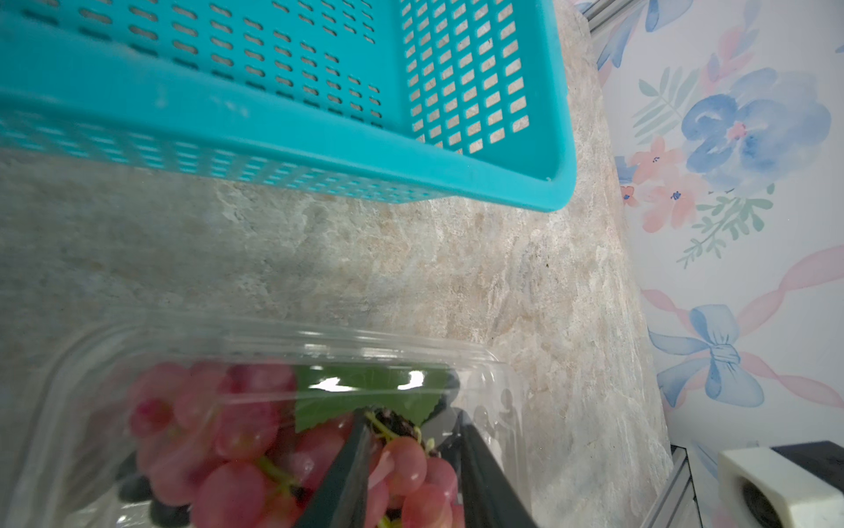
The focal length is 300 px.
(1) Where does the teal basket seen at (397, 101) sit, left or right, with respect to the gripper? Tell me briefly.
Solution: The teal basket? left.
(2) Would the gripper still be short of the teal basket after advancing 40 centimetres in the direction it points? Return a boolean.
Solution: False
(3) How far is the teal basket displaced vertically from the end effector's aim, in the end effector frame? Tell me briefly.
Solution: Moving 9.3 centimetres up aligns it.
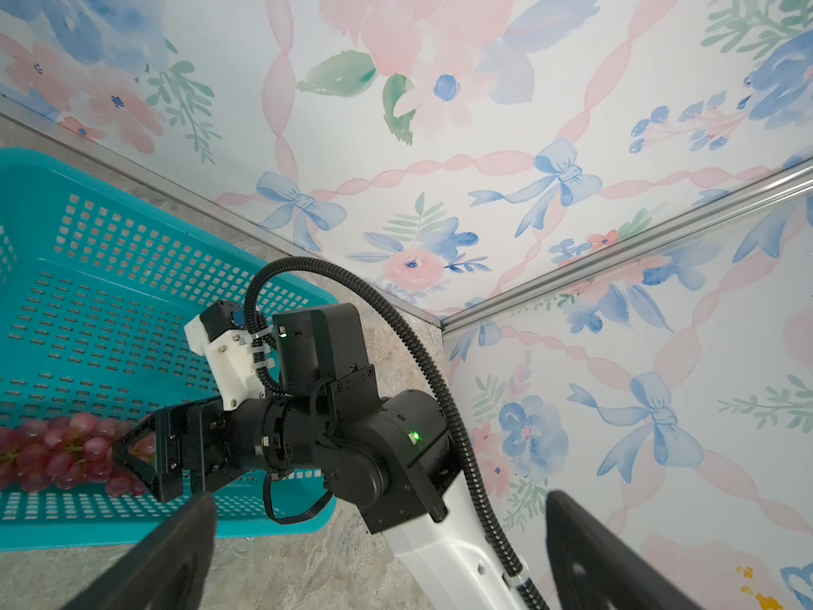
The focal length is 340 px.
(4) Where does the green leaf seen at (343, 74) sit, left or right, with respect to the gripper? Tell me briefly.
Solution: The green leaf seen at (343, 74)? left.
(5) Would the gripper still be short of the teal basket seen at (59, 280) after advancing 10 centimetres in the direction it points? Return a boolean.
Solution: True
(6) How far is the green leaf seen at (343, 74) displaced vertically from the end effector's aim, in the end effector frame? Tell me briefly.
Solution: Moving 13.7 centimetres up aligns it.
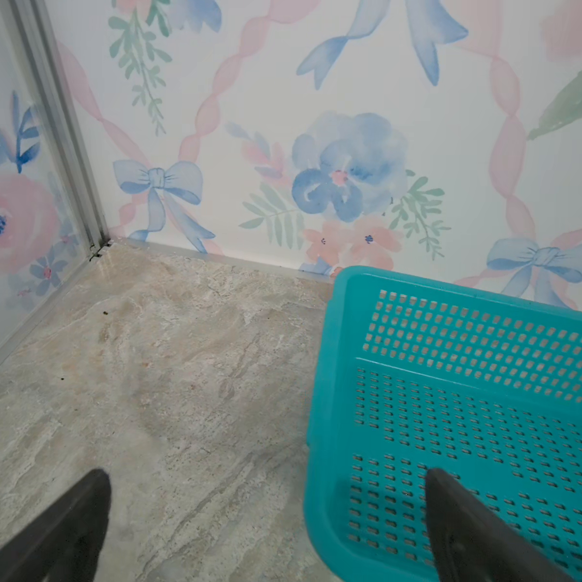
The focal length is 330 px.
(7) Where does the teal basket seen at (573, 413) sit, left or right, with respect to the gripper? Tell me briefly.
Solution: The teal basket? right.
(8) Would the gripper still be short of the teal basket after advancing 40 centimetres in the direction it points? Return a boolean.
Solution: False
